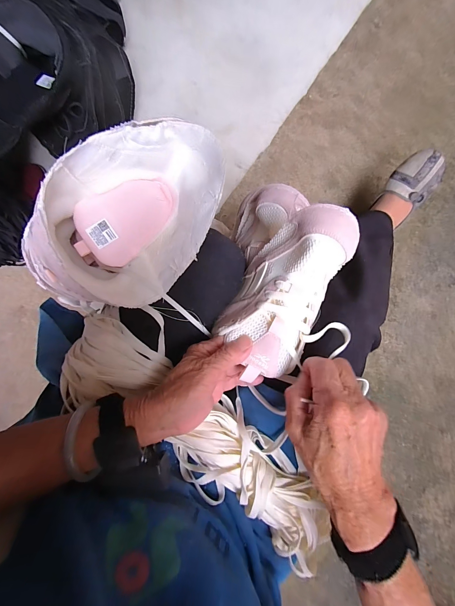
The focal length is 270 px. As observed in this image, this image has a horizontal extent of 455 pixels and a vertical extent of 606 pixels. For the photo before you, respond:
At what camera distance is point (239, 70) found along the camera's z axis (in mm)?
606

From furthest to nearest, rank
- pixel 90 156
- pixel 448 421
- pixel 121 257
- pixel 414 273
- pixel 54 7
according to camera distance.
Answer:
pixel 448 421, pixel 414 273, pixel 54 7, pixel 121 257, pixel 90 156

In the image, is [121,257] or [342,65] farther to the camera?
[342,65]

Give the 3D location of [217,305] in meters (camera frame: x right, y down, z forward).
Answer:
(-0.013, 0.001, 0.322)

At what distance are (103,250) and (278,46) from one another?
2.187 ft

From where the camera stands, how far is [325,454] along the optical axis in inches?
9.05

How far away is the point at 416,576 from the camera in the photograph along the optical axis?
0.224 metres

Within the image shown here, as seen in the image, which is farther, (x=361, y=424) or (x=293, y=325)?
(x=293, y=325)

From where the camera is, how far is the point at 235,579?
0.791 feet

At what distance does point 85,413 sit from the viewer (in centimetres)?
25.2

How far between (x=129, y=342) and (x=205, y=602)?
0.218 metres

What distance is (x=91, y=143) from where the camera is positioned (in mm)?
242

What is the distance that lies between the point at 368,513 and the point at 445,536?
3.122 ft

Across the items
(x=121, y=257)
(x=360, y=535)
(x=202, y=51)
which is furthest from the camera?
(x=202, y=51)

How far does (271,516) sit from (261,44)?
0.874 m

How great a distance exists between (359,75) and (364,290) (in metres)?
0.623

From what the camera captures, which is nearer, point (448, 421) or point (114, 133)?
point (114, 133)

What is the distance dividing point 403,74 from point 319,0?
0.265 metres

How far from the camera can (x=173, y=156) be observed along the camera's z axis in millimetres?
279

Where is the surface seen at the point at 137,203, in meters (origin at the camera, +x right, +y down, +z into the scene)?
(-0.098, -0.109, 0.287)

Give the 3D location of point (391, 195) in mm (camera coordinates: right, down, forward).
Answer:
(336, -224, 557)

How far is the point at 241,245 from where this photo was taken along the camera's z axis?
38.5cm

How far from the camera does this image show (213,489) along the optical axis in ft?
1.047
